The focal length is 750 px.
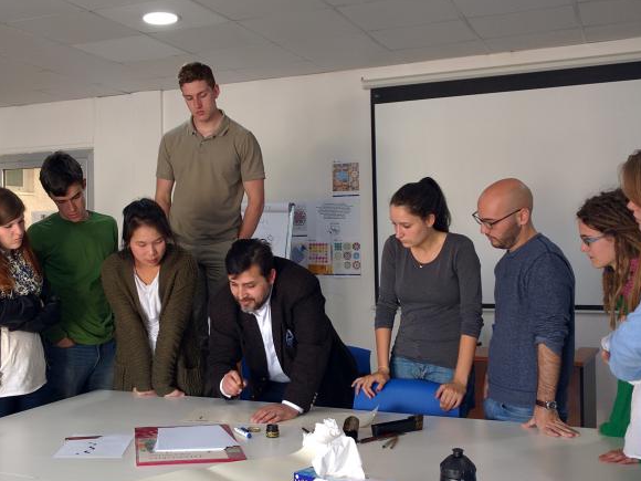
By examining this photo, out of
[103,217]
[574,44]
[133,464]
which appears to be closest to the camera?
[133,464]

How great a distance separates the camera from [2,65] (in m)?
5.26

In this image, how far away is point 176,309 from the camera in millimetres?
2852

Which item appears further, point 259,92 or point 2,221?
point 259,92

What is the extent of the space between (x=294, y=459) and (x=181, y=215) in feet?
5.87

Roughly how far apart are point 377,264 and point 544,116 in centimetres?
155

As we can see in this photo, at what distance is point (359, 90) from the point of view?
5.59 meters

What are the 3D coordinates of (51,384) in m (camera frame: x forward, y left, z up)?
(3.16, 1.15, -0.61)

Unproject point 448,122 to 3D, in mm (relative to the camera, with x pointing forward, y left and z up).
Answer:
(5372, -904, 838)

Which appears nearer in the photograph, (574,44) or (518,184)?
(518,184)

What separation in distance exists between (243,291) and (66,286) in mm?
1025

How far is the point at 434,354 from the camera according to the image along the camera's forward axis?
280cm

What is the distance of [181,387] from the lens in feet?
9.63

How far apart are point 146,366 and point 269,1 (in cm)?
210

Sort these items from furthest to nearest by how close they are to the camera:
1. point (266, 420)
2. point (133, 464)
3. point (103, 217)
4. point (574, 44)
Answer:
point (574, 44) → point (103, 217) → point (266, 420) → point (133, 464)

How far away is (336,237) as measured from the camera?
5671 mm

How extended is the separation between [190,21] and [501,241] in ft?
8.26

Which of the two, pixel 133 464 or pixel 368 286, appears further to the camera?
pixel 368 286

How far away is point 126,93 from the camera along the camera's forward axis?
6281mm

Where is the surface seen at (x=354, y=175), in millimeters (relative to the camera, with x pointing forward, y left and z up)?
(5609, -250, 485)

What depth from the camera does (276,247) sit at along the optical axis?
5.55 m

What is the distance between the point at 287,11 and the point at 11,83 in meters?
2.81

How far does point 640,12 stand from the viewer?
4312 millimetres
